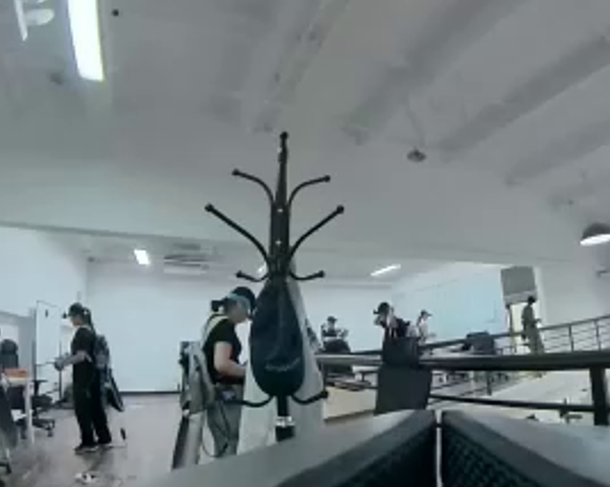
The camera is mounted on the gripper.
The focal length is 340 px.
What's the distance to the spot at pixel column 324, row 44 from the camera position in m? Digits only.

2.82

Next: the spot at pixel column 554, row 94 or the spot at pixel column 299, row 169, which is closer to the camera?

spot at pixel column 554, row 94

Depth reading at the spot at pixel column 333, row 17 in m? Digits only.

2.44

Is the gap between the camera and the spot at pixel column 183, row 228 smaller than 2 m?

No.

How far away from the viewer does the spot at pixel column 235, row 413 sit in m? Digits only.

2.03

